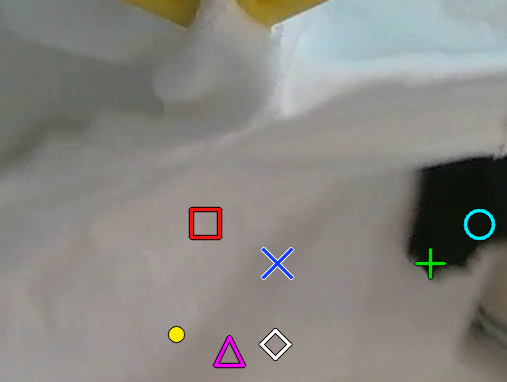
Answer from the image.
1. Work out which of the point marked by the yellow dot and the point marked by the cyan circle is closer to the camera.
the point marked by the yellow dot
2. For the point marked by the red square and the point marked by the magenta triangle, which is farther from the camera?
the point marked by the magenta triangle
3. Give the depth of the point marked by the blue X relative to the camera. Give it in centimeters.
approx. 60.2 centimetres
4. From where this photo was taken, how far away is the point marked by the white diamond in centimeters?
approx. 65.3 centimetres
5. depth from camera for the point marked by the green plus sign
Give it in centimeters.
approx. 70.7 centimetres
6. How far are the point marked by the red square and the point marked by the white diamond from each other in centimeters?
approx. 19.7 centimetres
